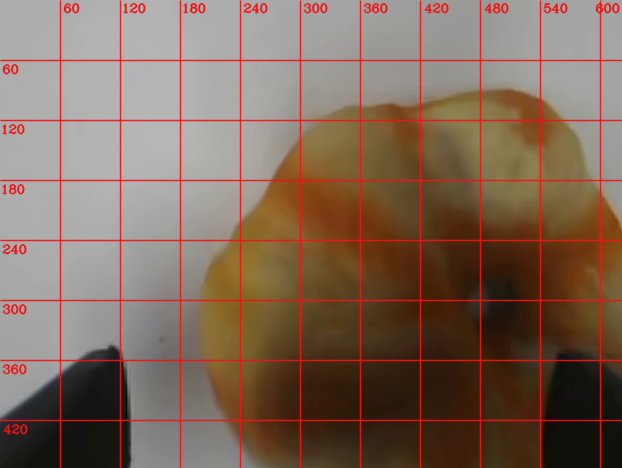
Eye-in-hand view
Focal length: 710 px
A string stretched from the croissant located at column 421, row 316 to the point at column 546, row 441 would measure 0.031 meters.
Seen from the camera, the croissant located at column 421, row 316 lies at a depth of 0.135 meters.
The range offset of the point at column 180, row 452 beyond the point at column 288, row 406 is 0.044 meters.
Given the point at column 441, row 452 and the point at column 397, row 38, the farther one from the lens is the point at column 397, row 38.
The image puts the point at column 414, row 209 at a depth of 0.140 meters.
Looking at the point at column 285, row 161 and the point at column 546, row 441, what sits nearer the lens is the point at column 546, row 441.
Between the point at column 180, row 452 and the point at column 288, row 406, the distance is 0.056 meters.
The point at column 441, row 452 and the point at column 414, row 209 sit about 0.047 meters from each other.
